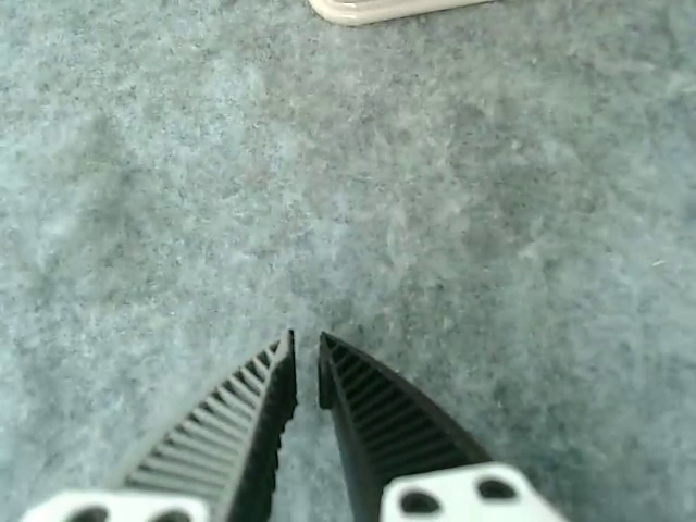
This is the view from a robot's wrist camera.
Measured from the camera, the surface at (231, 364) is 15.4cm away.
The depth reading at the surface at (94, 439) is 15.3cm.
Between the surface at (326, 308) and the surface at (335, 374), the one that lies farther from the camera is the surface at (326, 308).
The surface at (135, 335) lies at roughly 16.0cm from the camera.
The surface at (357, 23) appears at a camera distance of 18.3cm.
